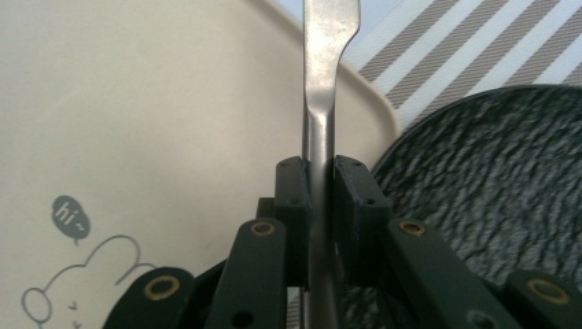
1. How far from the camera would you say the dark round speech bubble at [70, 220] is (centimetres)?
18.0cm.
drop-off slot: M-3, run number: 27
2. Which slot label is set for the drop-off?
Slot M-3
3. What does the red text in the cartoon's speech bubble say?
It says "hi~", but the text is light, not red.
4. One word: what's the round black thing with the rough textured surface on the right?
Plate
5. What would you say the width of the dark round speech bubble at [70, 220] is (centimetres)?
1.8cm.
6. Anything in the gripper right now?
Yes, it's holding a silver metal utensil that looks like a knife.
